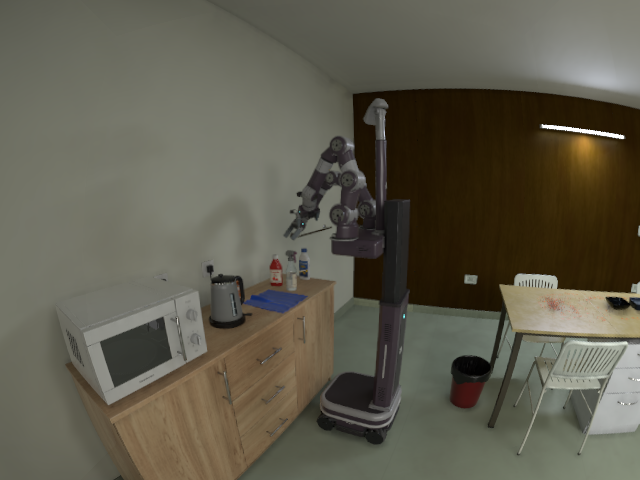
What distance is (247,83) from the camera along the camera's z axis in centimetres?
171.9

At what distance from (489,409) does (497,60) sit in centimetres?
273.3

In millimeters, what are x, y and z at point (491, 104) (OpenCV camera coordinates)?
(1862, -1471, 2677)

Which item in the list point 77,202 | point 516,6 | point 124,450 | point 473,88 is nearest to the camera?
point 124,450

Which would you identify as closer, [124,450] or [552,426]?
[124,450]

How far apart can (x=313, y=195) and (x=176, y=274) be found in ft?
2.589

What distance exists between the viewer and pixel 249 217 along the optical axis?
188.3 centimetres

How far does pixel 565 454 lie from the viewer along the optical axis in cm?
102.6

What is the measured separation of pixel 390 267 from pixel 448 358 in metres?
1.571

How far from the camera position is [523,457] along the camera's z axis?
1130 mm

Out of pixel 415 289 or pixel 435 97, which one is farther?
pixel 415 289

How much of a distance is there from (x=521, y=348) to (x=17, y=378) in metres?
3.543

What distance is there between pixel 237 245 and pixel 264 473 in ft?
4.417

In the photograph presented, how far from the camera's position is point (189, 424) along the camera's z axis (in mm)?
918

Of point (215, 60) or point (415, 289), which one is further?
point (415, 289)

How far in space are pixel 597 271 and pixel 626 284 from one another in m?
0.522

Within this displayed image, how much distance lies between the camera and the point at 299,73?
224.5 centimetres

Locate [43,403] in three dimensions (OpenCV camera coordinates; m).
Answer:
(-1.104, 0.653, 0.708)

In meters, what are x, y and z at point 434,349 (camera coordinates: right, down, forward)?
(1.061, 1.014, 2.530)

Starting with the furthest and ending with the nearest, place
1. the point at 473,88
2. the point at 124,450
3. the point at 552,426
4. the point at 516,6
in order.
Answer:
the point at 473,88, the point at 552,426, the point at 516,6, the point at 124,450

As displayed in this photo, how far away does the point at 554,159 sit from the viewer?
2478mm

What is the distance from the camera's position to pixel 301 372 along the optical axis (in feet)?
5.549

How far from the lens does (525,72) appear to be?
6.631ft
